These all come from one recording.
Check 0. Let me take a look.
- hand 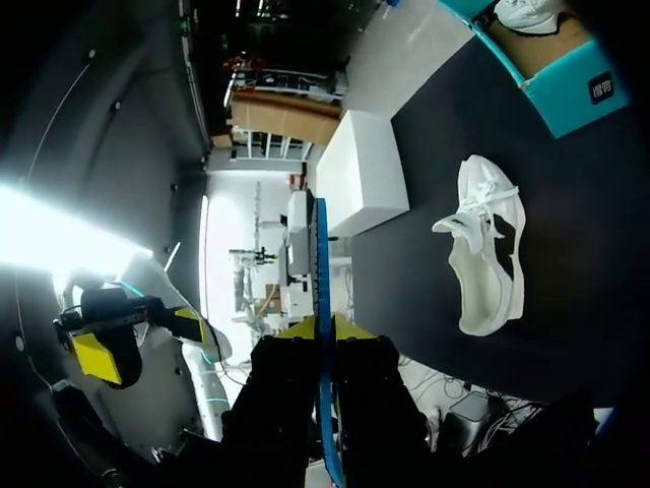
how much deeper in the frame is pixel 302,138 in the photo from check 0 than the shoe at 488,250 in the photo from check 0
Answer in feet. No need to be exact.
Approximately 11 feet
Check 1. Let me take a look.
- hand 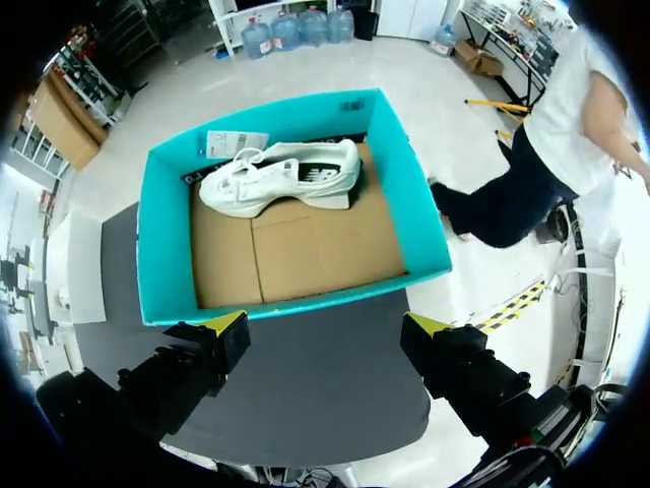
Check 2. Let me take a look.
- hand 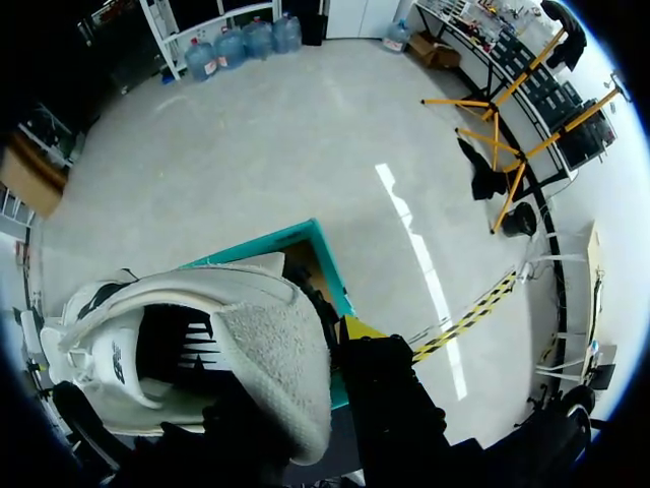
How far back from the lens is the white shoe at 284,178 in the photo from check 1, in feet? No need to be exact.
Approximately 1 foot
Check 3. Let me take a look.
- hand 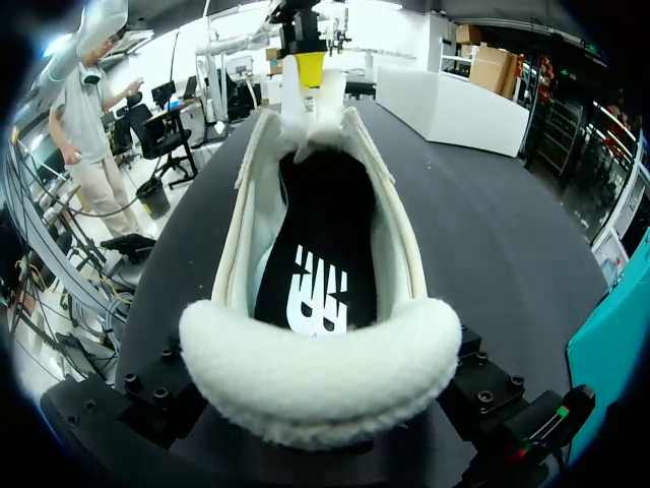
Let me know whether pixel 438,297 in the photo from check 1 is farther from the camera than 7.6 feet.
No
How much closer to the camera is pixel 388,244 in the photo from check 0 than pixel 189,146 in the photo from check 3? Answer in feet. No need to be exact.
3 feet
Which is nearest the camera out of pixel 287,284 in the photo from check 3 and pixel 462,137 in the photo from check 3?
Pixel 287,284 in the photo from check 3
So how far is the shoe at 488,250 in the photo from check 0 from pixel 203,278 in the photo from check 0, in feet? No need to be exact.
Approximately 16 feet
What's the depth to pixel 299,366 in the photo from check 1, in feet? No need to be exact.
Approximately 1 foot
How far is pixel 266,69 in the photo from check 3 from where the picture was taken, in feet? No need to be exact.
Approximately 10 feet
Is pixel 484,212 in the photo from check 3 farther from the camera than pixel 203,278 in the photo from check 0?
No
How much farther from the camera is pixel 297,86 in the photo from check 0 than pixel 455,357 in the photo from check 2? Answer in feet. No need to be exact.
5 feet
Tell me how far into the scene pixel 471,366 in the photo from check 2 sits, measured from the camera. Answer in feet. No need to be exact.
Approximately 4 feet
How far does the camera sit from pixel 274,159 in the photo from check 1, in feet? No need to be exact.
Approximately 1 foot
